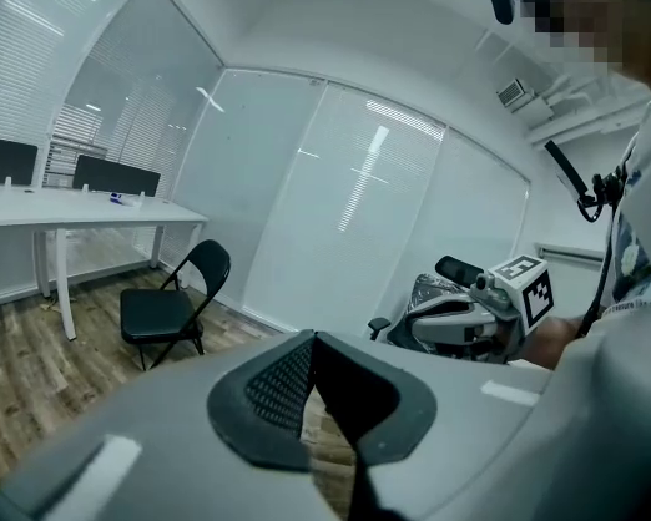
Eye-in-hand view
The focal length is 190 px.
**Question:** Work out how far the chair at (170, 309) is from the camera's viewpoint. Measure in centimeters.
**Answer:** 80.4 cm

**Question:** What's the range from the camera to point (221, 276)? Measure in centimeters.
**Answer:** 78.8 cm

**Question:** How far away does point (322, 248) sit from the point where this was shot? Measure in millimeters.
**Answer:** 1573 mm

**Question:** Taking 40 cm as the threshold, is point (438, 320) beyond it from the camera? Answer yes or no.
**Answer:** no

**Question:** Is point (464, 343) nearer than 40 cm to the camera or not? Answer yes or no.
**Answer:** yes

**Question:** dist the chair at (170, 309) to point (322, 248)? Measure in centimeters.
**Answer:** 116.6 cm

